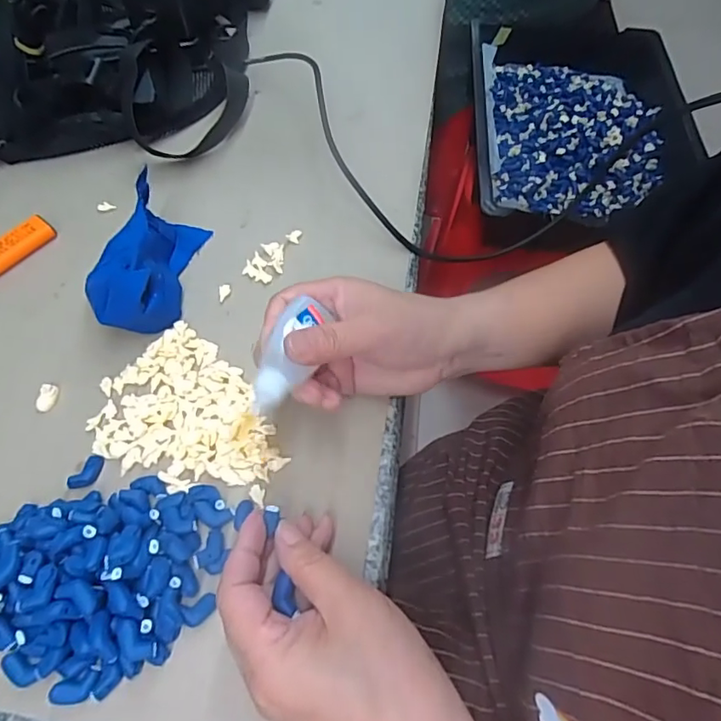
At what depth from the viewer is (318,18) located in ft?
1.863

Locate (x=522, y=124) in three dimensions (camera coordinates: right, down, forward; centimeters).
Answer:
(25.6, -37.6, 78.8)

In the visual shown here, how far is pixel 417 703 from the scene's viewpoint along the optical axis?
242mm

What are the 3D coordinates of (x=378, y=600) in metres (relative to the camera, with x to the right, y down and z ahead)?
(0.008, 0.106, 0.264)

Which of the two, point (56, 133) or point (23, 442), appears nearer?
point (23, 442)

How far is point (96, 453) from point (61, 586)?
0.246 ft

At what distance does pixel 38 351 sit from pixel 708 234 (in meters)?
0.415

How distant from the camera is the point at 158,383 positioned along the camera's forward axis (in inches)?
13.89

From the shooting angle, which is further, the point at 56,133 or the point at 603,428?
the point at 56,133

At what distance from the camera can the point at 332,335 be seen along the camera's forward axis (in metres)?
0.286

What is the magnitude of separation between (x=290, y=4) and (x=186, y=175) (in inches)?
11.47

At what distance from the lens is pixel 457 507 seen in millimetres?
447

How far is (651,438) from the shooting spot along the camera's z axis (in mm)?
223

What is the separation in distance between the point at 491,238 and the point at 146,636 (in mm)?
583

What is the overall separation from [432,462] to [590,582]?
0.905 feet

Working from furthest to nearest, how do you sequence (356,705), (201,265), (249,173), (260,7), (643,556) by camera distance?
(260,7), (249,173), (201,265), (356,705), (643,556)

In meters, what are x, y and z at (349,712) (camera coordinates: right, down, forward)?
(-0.005, 0.133, 0.232)

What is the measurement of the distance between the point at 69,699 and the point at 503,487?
0.291m

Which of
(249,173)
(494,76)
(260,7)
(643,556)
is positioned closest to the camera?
(643,556)

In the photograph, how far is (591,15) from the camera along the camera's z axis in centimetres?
85.3

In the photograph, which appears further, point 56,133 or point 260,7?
point 260,7

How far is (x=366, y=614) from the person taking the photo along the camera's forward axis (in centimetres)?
25.5

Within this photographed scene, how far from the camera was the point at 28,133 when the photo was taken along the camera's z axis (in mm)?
430
